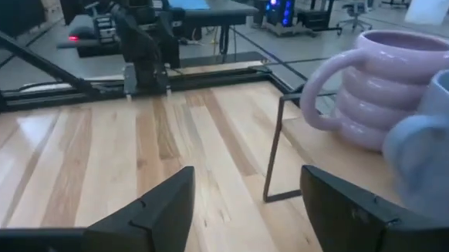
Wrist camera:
- What's the depth of the lilac mug located at (x=395, y=60) in this frame (inches)? Number only.
= 8.2
- teleop check: sideways distance from claw to the lilac mug located at (x=395, y=60) (inches)?
= right by 5.2
- Please give the horizontal and the vertical move that line up the jaws with the handle located at (x=354, y=56). In inches, please.
= right by 4.1, up by 1.6
- How deep is the handle located at (x=354, y=56) relative to the fingertips, in the gripper's pointing direction (inches)? Number only.
= 5.3
